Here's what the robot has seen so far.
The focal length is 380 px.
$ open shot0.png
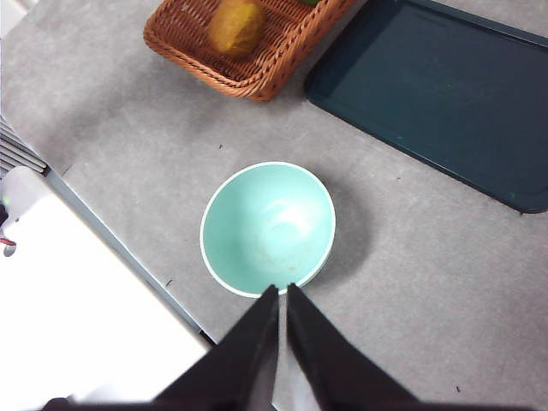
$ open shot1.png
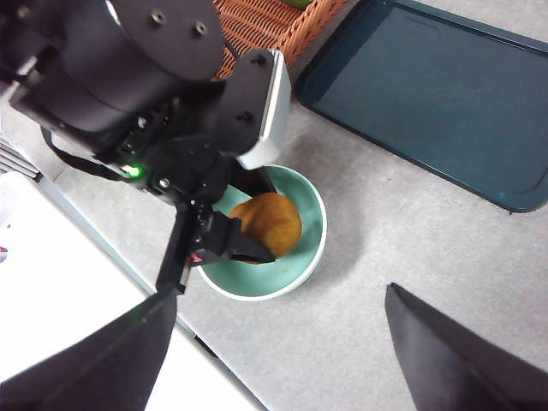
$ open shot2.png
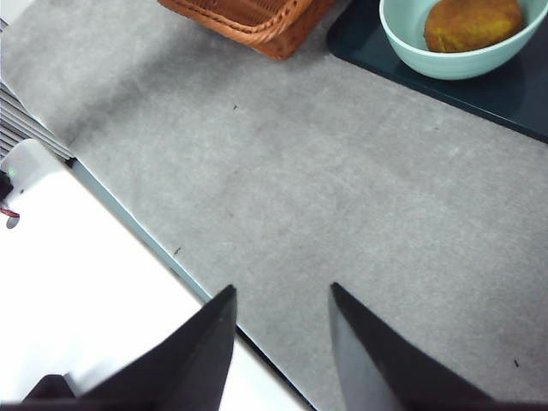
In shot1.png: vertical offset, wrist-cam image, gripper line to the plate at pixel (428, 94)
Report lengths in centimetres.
up: 3.5

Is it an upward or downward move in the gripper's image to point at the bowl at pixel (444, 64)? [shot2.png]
up

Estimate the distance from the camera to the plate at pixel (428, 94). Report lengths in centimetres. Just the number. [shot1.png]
38.2

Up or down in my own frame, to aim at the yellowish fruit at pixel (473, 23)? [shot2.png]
up

